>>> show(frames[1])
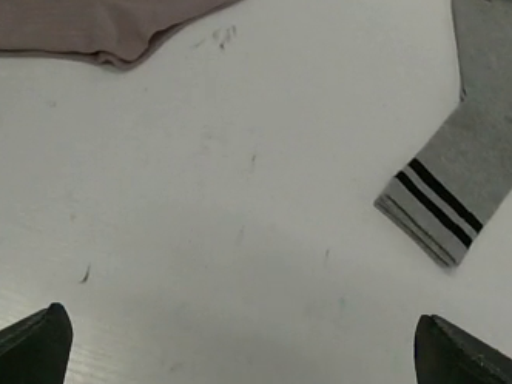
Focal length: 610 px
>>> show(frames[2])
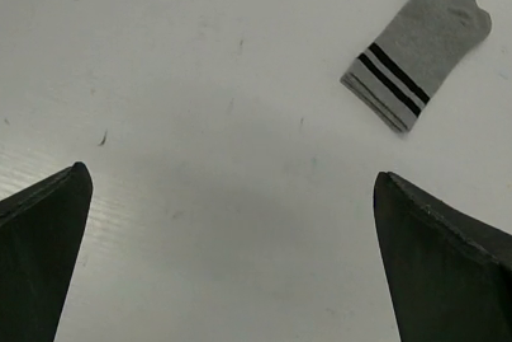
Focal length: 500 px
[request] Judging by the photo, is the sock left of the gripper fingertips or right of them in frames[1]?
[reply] Right.
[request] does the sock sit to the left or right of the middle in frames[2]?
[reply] Right.
